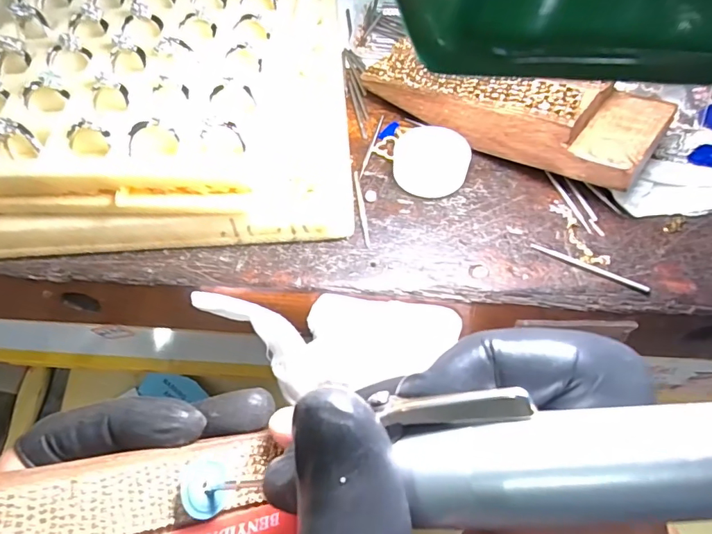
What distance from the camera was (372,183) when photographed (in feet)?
0.688

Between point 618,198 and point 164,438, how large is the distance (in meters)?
0.195

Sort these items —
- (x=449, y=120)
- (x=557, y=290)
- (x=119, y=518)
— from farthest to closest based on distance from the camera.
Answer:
(x=449, y=120), (x=557, y=290), (x=119, y=518)

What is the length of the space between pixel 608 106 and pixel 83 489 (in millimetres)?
233

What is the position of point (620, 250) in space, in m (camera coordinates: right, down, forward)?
(0.104, -0.006, 0.184)

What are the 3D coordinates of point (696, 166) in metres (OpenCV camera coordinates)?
(0.146, -0.043, 0.200)

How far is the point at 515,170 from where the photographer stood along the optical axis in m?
0.211

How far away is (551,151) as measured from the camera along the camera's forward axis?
0.615 feet

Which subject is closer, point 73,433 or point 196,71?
point 73,433

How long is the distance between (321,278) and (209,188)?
2.12 inches

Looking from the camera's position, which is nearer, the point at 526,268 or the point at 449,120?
the point at 526,268

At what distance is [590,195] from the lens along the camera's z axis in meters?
0.199

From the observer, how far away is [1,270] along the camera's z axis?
0.621 ft

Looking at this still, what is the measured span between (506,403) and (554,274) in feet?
0.339

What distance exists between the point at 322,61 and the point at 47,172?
14.5 cm

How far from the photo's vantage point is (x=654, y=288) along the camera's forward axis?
0.570 ft

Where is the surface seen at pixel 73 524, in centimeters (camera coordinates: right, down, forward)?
(-7.9, 7.2, 13.0)

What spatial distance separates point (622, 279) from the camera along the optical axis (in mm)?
176

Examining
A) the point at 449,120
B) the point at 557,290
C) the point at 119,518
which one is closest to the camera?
the point at 119,518

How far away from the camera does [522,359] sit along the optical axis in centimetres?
9.8

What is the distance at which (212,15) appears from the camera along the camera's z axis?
221mm

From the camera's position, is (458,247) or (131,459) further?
(458,247)

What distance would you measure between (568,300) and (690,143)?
0.103 metres
